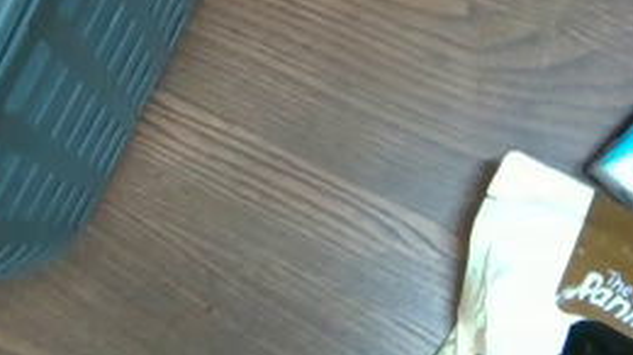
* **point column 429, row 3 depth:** 18 inches.
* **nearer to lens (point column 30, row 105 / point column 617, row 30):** Point column 30, row 105.
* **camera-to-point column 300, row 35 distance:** 18 inches.
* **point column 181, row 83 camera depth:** 18 inches.
